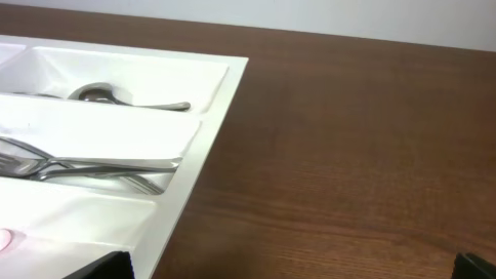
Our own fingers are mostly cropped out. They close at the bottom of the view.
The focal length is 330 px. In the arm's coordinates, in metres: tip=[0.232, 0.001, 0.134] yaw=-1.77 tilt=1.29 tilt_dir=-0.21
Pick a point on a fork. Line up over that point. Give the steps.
Fork: at (3, 163)
Where the gripper would land: below the image
Gap right in the image ≈ -0.264 m
Gap up in the image ≈ 0.173 m
Image right, in the arm's axes = (cos(yaw), sin(yaw)) = (cos(-1.77), sin(-1.77)) = (-0.198, -0.980)
Image up, in the arm's axes = (-sin(yaw), cos(yaw)) = (0.980, -0.198)
Move = gap right * image right + gap up * image up = -0.264 * (-0.198, -0.980) + 0.173 * (0.980, -0.198) = (0.222, 0.224) m
Goal = tip + move = (0.232, 0.001) + (0.222, 0.224) = (0.454, 0.225) m
Length of the move = sqrt(0.222^2 + 0.224^2) = 0.315 m
Lined up before the move (within 0.02 m)? 0.315 >= 0.02, so no
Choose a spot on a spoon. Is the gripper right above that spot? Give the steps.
Spoon: at (94, 92)
Where the gripper would land: below the image
Gap right in the image ≈ -0.226 m
Gap up in the image ≈ 0.288 m
Image right, in the arm's axes = (cos(yaw), sin(yaw)) = (cos(-1.77), sin(-1.77)) = (-0.198, -0.980)
Image up, in the arm's axes = (-sin(yaw), cos(yaw)) = (0.980, -0.198)
Move = gap right * image right + gap up * image up = -0.226 * (-0.198, -0.980) + 0.288 * (0.980, -0.198) = (0.327, 0.164) m
Goal = tip + move = (0.232, 0.001) + (0.327, 0.164) = (0.559, 0.165) m
Length of the move = sqrt(0.327^2 + 0.164^2) = 0.366 m
Lined up (within 0.02 m)? 0.366 >= 0.02, so no
